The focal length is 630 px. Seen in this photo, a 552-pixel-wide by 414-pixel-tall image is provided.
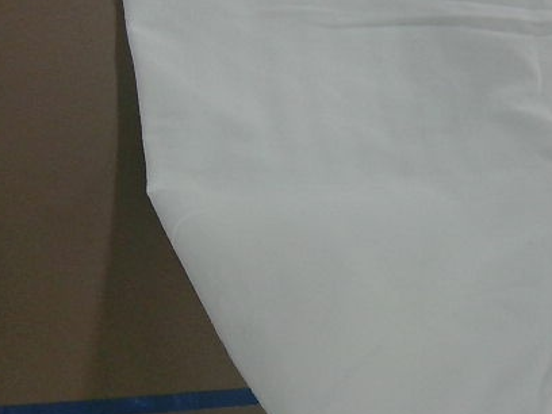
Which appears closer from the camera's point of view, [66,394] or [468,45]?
[66,394]

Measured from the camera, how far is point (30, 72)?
354mm

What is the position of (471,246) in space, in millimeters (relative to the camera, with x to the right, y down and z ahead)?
(123, 25, 387)

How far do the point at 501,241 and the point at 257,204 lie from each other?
158 mm

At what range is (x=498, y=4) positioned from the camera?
0.415m

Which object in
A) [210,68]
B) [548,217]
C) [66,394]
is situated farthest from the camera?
[548,217]

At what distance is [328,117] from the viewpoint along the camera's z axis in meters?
0.383

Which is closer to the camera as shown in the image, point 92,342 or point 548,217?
point 92,342

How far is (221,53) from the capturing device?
37.5cm

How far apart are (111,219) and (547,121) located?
11.27 inches

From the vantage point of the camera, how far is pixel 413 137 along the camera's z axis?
394 mm

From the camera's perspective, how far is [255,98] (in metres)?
0.376

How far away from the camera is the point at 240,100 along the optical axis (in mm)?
373

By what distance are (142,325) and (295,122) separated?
0.146 m

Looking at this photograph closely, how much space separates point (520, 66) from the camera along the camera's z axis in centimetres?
41.4

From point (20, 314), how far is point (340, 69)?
229 mm

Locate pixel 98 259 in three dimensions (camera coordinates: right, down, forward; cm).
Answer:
(-9.7, 2.9, 35.4)

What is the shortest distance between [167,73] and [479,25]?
0.677 ft

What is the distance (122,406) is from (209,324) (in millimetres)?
63

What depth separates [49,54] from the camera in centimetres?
35.7

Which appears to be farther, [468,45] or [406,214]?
[468,45]

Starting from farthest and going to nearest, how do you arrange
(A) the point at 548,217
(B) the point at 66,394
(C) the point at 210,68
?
1. (A) the point at 548,217
2. (C) the point at 210,68
3. (B) the point at 66,394

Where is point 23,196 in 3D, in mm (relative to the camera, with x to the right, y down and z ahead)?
(-134, -5, 349)
